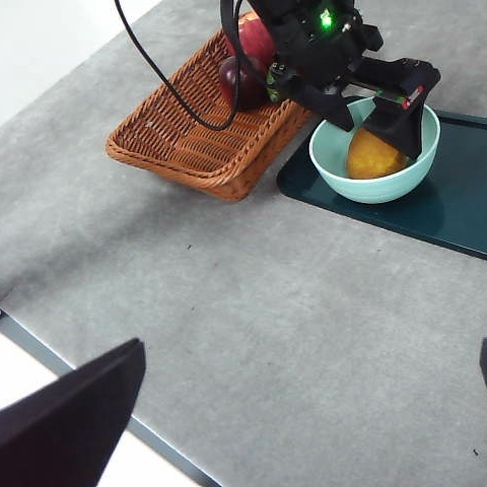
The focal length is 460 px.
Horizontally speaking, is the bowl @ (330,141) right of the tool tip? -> yes
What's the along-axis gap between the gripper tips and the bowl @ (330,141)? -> 0.354 metres
